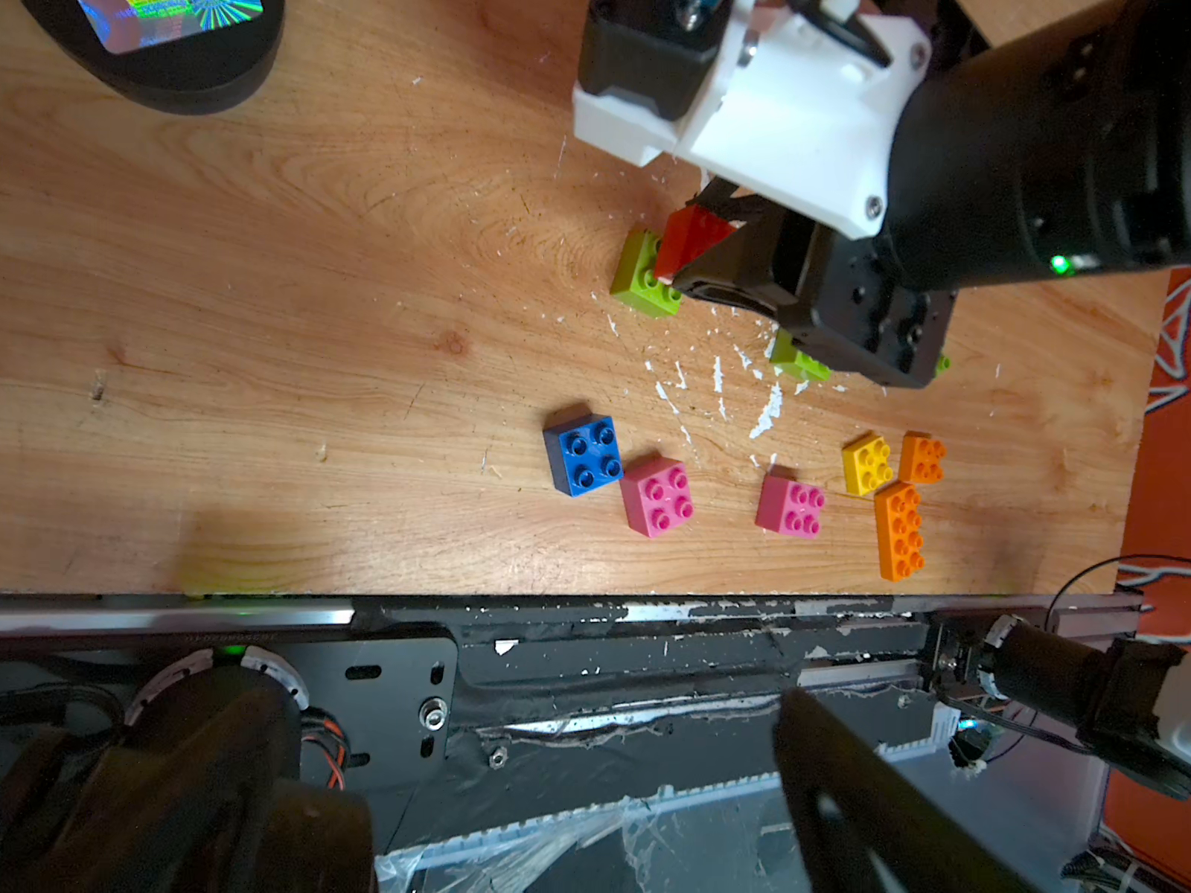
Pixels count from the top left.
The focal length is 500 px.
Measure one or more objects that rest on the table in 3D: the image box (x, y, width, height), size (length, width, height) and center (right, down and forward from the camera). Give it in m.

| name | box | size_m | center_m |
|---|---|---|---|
| blue toy brick | [543, 415, 81, 82] | [0.034, 0.033, 0.023] | [-0.008, 0.002, 0.260] |
| pink toy brick | [620, 458, 74, 80] | [0.033, 0.032, 0.023] | [0.031, 0.024, 0.287] |

